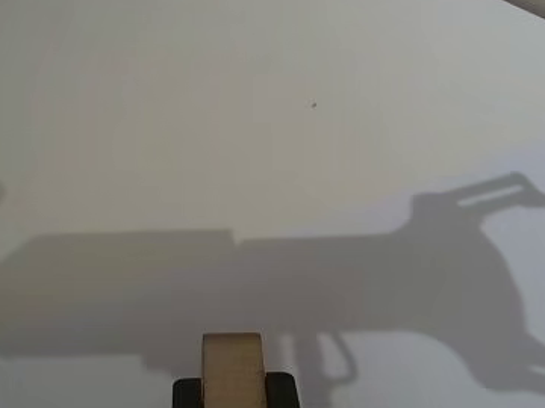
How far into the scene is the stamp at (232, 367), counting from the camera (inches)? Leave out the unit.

6.4

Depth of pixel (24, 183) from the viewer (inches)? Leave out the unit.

11.0

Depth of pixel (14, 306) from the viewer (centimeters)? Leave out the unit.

22.5

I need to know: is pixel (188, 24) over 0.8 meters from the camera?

No.

